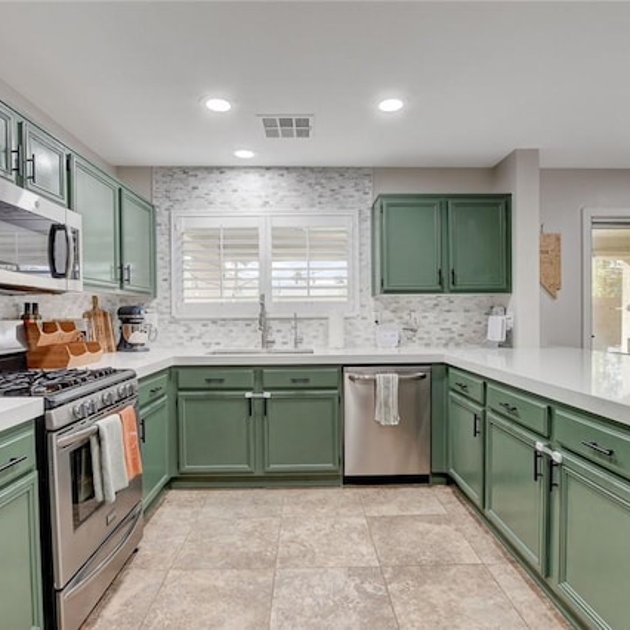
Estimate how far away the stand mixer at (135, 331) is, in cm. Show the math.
Opposite edges: (135, 305), (135, 351)
Physical size ≈ 34.7 cm
Apparent size = 351 - 305 = 46 px
Focal length ≈ 460 px
Depth = focal length · physical size / apparent size = 460 · 34.7 / 46 = 347.0 cm
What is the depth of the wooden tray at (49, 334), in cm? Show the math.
Opposite edges: (26, 343), (83, 333)
Physical size ≈ 32.2 cm
Apparent size = √((83 - 26)² + (343 - 333)²) = 58 px
Depth = focal length · physical size / apparent size = 460 · 32.2 / 58 = 255.4 cm
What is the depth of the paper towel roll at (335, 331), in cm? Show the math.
Opposite edges: (336, 313), (336, 349)
Physical size ≈ 28.7 cm
Apparent size = 349 - 313 = 36 px
Depth = focal length · physical size / apparent size = 460 · 28.7 / 36 = 366.7 cm
